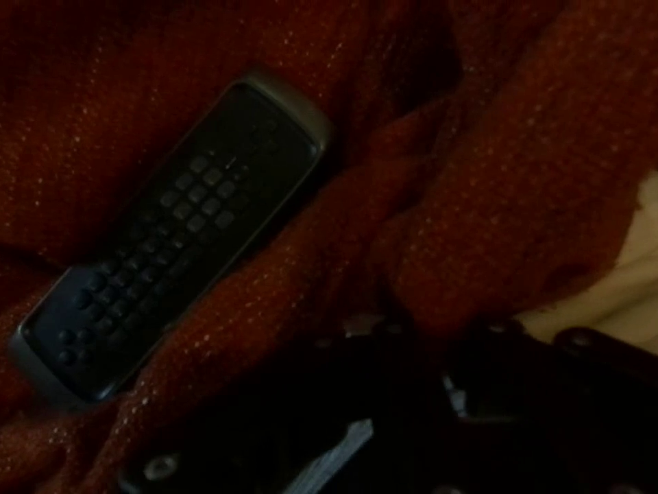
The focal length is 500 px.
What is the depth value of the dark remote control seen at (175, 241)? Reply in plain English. Roughly 19.1 cm.
